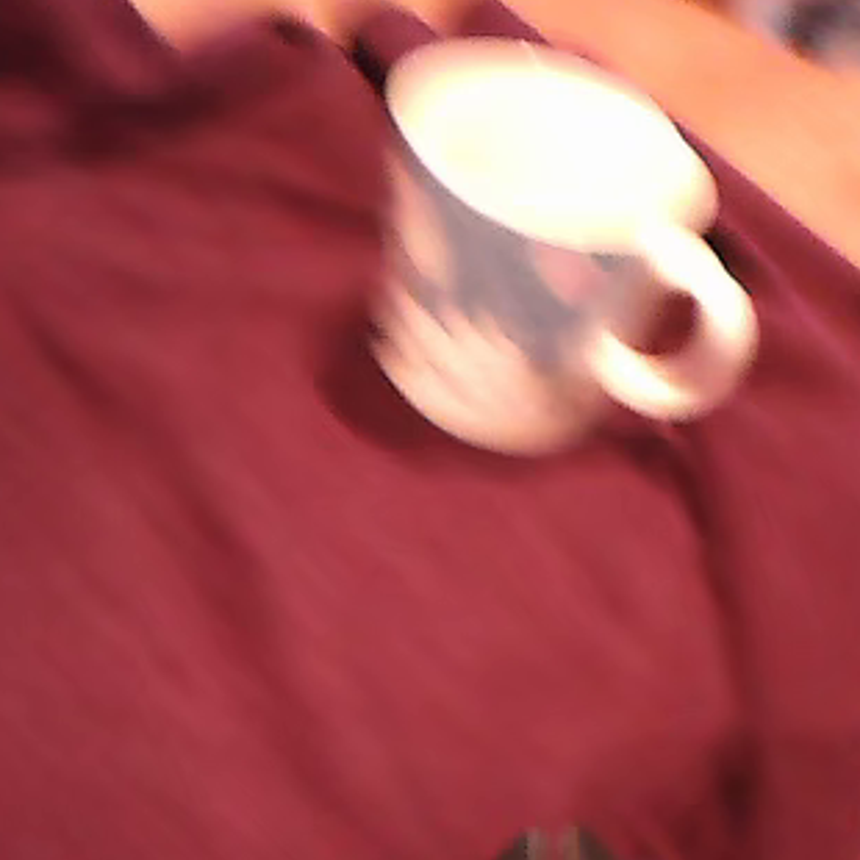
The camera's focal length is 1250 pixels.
Prompt: Before I do anything, I need to know how wide the mug at (581, 159) is. In cm, please. Format: JSON
Response: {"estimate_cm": 9.1}

